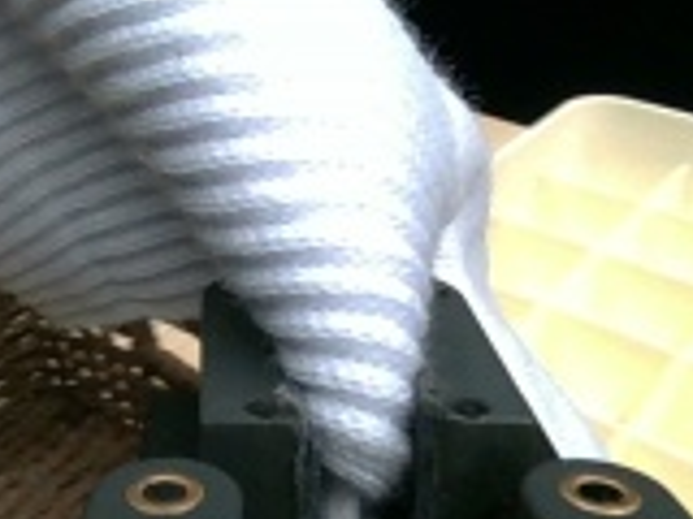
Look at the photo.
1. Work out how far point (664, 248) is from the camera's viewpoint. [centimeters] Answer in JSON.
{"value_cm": 50.6}
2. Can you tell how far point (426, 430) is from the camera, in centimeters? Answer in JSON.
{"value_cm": 8.3}
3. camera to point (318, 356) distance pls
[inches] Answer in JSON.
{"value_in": 3.4}
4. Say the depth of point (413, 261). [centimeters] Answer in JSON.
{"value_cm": 9.1}
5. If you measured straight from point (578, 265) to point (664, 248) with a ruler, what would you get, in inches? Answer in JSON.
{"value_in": 2.1}
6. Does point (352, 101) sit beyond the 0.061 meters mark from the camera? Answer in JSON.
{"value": true}
